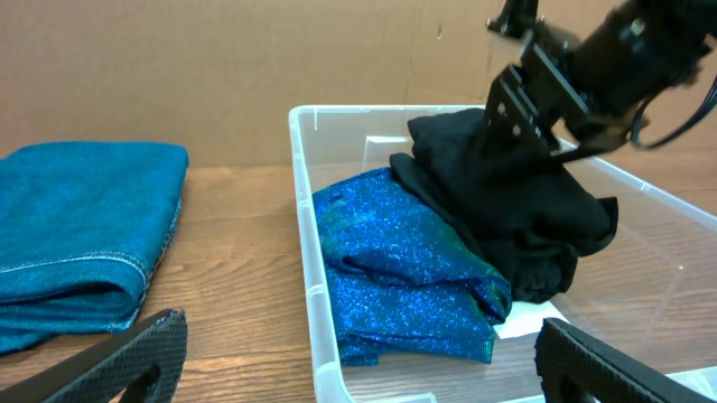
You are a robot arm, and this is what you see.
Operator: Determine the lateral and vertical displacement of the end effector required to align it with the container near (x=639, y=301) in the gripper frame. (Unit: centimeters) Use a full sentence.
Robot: In gripper coordinates, pointing the fingers straight at the container near (x=639, y=301) calls for a shift of 24.0 centimeters to the right and 14.1 centimeters down.
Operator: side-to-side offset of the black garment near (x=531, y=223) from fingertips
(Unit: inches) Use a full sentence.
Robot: To line the gripper up with the black garment near (x=531, y=223), it needs to move 5.5 inches to the right.
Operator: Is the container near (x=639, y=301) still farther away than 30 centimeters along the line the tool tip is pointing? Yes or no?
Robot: no
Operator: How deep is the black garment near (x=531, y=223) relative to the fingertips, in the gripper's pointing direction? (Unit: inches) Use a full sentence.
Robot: The remaining forward travel before the fingers are even with the black garment near (x=531, y=223) is 7.5 inches.
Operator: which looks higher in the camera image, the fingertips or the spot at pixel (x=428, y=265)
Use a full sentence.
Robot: The spot at pixel (x=428, y=265) is higher in the camera image.
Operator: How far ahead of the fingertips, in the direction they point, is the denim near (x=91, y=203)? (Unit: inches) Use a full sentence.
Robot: The along-axis distance from the fingertips to the denim near (x=91, y=203) works out to 10.2 inches.
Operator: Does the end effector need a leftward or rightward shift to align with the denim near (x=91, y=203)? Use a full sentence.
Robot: The lateral correction needed for the denim near (x=91, y=203) is to the left.
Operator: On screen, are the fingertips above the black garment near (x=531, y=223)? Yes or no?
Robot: No.
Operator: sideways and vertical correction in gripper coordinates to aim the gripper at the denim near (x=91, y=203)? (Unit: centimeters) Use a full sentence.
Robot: To line the gripper up with the denim near (x=91, y=203) in its own frame, it should move 27.5 centimeters to the left and 9.0 centimeters down.
